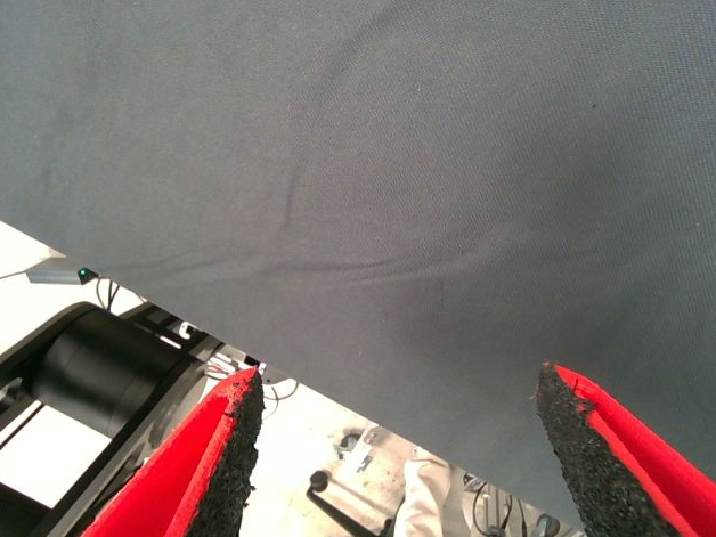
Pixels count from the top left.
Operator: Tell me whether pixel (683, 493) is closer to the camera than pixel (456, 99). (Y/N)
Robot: Y.
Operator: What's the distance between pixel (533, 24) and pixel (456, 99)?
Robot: 1.3 inches.
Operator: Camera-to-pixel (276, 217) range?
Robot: 7.8 inches.
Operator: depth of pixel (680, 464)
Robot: 2.5 inches.
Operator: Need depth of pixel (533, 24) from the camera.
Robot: 5.7 inches.
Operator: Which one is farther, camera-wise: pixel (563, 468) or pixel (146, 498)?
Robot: Pixel (563, 468).
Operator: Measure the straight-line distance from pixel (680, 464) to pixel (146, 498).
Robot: 3.1 inches.
